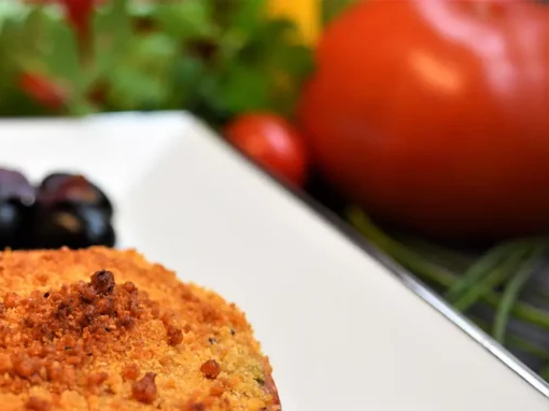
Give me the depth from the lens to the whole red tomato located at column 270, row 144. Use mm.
approx. 402 millimetres
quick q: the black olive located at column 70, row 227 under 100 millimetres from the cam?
no
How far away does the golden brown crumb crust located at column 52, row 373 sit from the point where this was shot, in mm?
approx. 227 millimetres
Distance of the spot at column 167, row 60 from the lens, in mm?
approx. 416 millimetres
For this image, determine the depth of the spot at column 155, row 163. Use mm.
approx. 377 millimetres
